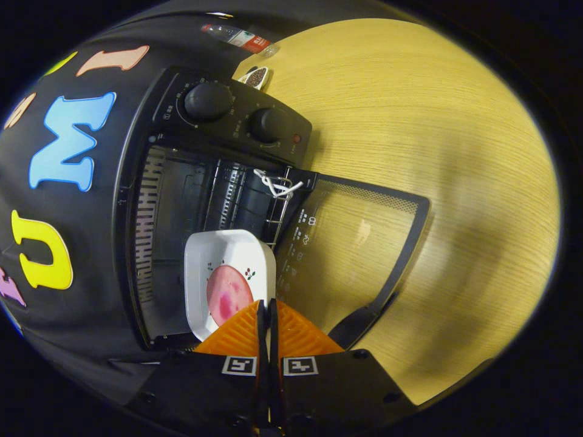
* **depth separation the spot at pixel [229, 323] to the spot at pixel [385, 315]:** 4.7cm
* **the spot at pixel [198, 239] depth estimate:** 19.3cm
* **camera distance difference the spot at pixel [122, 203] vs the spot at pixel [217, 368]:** 5.0cm
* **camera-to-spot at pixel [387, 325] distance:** 14.4cm
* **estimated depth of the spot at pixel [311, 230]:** 21.5cm
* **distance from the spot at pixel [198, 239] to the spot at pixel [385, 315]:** 20.7cm
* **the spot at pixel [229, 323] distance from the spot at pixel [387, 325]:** 14.1cm
